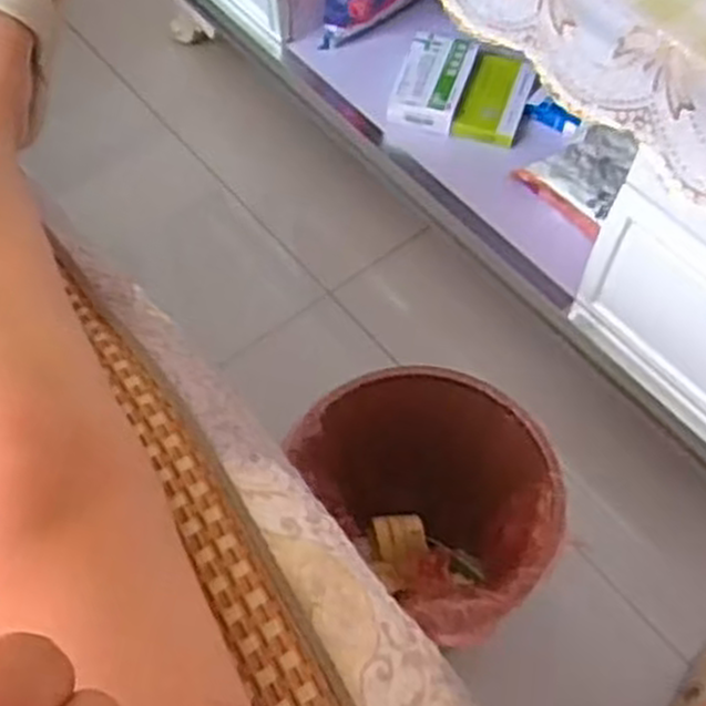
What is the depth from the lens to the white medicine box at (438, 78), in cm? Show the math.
Opposite edges: (447, 35), (415, 127)
Physical size across the line of sight ≈ 12.2 cm
Size in the image = √((447 - 415)² + (127 - 35)²) = 97 px
Focal length ≈ 870 px
Distance = focal length × physical size / size in the image = 870 × 12.2 / 97 = 109.4 cm
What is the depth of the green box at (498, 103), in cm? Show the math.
Opposite edges: (509, 52), (479, 142)
Physical size across the line of sight ≈ 11.7 cm
Size in the image = √((509 - 479)² + (142 - 52)²) = 95 px
Distance = focal length × physical size / size in the image = 870 × 11.7 / 95 = 107.1 cm
